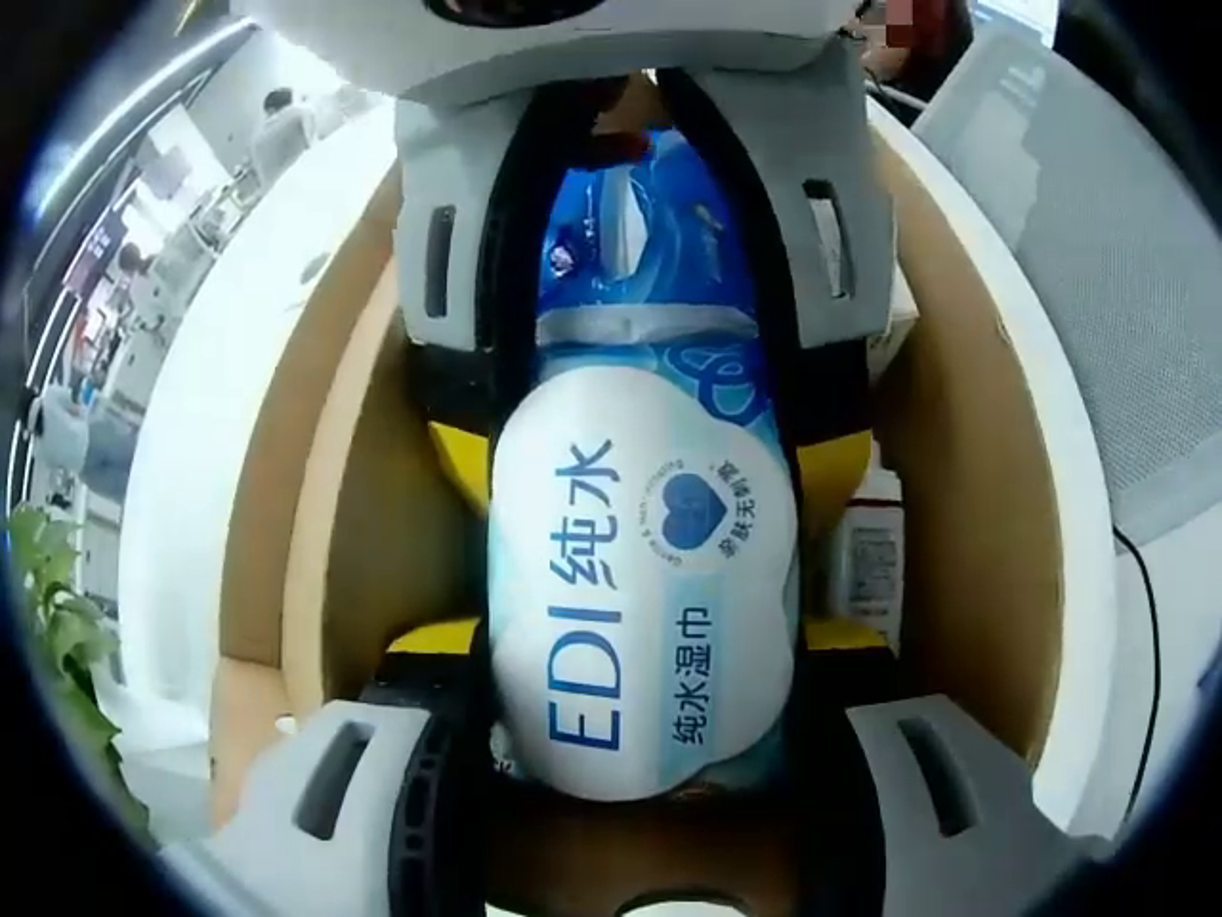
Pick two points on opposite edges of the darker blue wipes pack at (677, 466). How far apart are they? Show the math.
Physical size ~ 7.2 cm
Edges: (493, 466), (785, 466)
Apparent size = 785 - 493 = 292 px
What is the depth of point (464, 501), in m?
0.118
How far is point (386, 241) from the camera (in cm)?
22.5
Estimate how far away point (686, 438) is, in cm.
9.2
